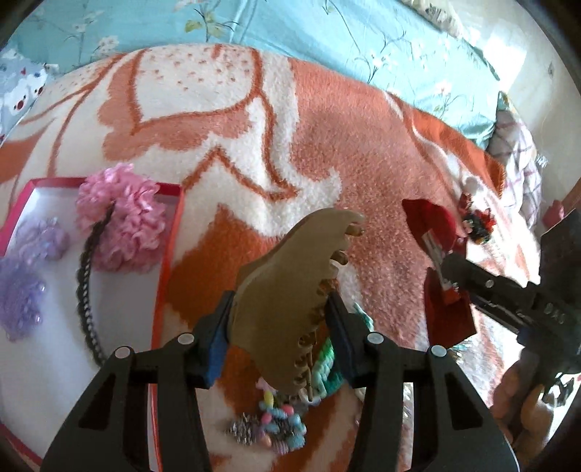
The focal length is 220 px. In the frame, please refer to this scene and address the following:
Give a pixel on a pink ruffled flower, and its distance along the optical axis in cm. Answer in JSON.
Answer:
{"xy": [123, 217], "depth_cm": 13.2}

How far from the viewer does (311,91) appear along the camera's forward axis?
0.301 m

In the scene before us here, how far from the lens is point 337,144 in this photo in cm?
28.7

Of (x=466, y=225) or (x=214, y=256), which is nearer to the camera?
(x=214, y=256)

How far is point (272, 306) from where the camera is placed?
0.097 metres

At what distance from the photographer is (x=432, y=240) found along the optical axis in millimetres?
146

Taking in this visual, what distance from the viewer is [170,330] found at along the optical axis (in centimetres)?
14.3

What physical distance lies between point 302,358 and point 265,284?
42 millimetres

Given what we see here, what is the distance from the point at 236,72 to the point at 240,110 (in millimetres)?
78

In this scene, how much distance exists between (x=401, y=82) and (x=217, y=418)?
2.039 feet

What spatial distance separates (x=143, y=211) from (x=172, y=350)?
0.116 metres

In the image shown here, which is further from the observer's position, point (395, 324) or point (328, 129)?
point (328, 129)

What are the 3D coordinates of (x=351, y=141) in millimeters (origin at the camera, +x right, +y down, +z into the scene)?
(106, -141, 293)

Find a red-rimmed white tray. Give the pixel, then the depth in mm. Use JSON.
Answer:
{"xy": [133, 308], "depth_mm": 138}

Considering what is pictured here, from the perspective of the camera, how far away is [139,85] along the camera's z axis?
229 mm

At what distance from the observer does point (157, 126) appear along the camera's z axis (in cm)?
22.2

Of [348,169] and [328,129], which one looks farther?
[328,129]

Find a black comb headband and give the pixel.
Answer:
[85, 290]

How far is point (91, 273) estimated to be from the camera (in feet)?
0.447

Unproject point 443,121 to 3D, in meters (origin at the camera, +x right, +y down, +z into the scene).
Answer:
(0.422, -0.299, 0.401)
